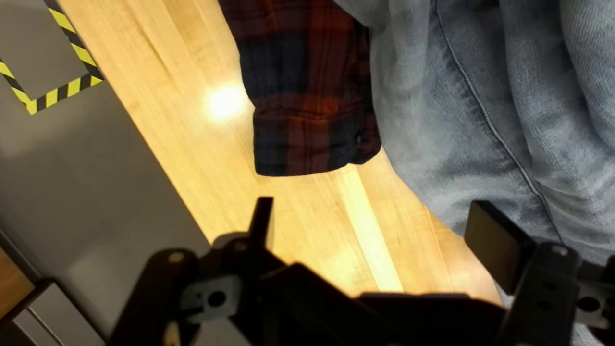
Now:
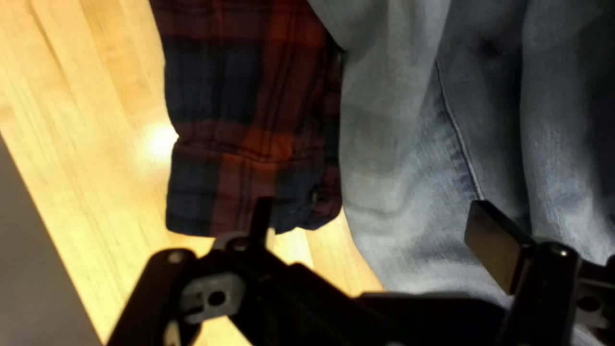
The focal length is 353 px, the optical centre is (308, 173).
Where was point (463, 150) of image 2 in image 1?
[471, 89]
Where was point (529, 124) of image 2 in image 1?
[512, 66]
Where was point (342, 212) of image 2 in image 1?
[382, 148]
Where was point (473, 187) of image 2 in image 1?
[483, 116]
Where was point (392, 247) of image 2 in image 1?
[424, 170]
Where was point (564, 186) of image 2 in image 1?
[544, 108]
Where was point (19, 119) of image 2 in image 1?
[145, 110]
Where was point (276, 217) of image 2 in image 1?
[332, 157]
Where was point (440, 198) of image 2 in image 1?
[458, 128]
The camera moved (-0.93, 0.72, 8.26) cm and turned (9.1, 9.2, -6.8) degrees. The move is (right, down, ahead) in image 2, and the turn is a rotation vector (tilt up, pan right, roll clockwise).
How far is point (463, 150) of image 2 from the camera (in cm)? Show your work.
In image 1: (471, 89)
Lens distortion: small
Corrected for the turn = (471, 89) rotated by (-9.1, -9.2, 6.8) degrees = (409, 165)
Parallax in x = 409 - 463 = -54 px
Pixels from centre = 409 - 308 = 101 px
Depth = (focal length * move right - pixels from centre * move ahead) / parallax = (353 * (-0.93) - 101 * 8.26) / (-54) = (-328.29 - 834.26) / (-54) = -1162.55 / (-54) = 21.5 cm
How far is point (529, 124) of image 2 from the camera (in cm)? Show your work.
In image 1: (512, 66)
Lens distortion: small
Corrected for the turn = (512, 66) rotated by (-9.1, -9.2, 6.8) degrees = (445, 149)
Parallax in x = 445 - 529 = -84 px
Pixels from centre = 445 - 308 = 137 px
Depth = (focal length * move right - pixels from centre * move ahead) / parallax = (353 * (-0.93) - 137 * 8.26) / (-84) = (-328.29 - 1131.62) / (-84) = -1459.91 / (-84) = 17.4 cm
